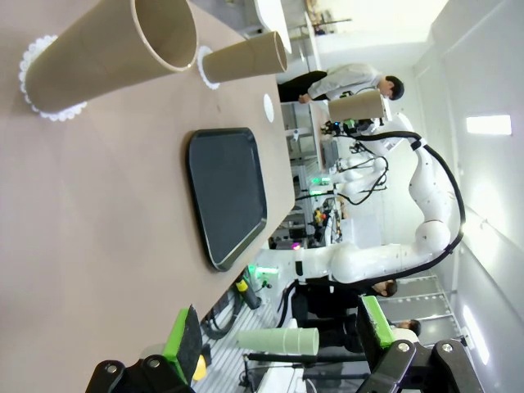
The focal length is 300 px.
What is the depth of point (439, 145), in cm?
377.4
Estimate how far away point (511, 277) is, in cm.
201.1
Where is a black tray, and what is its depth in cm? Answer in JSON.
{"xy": [226, 182], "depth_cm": 61.4}
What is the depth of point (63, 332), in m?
0.228
